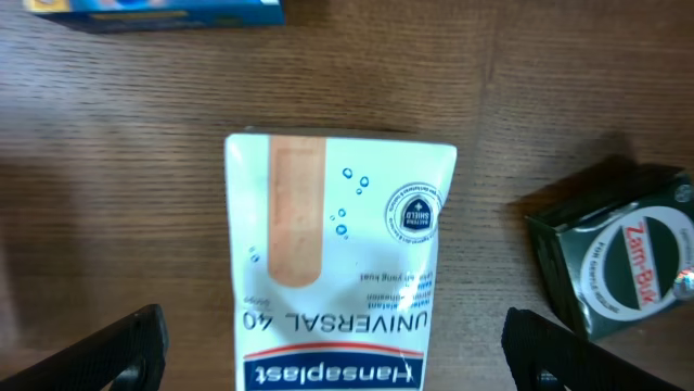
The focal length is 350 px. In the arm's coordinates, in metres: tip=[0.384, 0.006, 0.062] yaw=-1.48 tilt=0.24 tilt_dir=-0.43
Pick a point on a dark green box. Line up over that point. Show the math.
Dark green box: at (613, 238)
Going straight down, the gripper lands at: (332, 270)
Offset right in the picture ≈ 0.125 m
Offset up in the picture ≈ 0.003 m
Picture right, in the arm's axes = (cos(yaw), sin(yaw)) = (cos(-1.48), sin(-1.48)) = (0.091, -0.996)
Picture up, in the arm's axes = (-sin(yaw), cos(yaw)) = (0.996, 0.091)
Move = offset right · picture right + offset up · picture up = 0.125 · (0.091, -0.996) + 0.003 · (0.996, 0.091) = (0.014, -0.124) m
Goal = tip + move = (0.384, 0.006) + (0.014, -0.124) = (0.398, -0.118) m
Distance to move = √(0.014² + (-0.124)²) = 0.125 m
Lined up before the move (within 0.02 m)? 0.125 ≥ 0.02, so no
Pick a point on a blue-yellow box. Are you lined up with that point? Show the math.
Blue-yellow box: at (240, 15)
Going straight down, the gripper lands at: (332, 270)
Offset right in the picture ≈ -0.032 m
Offset up in the picture ≈ 0.090 m
Picture right, in the arm's axes = (cos(yaw), sin(yaw)) = (cos(-1.48), sin(-1.48)) = (0.091, -0.996)
Picture up, in the arm's axes = (-sin(yaw), cos(yaw)) = (0.996, 0.091)
Move = offset right · picture right + offset up · picture up = -0.032 · (0.091, -0.996) + 0.090 · (0.996, 0.091) = (0.087, 0.040) m
Goal = tip + move = (0.384, 0.006) + (0.087, 0.040) = (0.471, 0.046) m
Distance to move = √(0.087² + 0.040²) = 0.096 m
Lined up (within 0.02 m)? 0.096 ≥ 0.02, so no
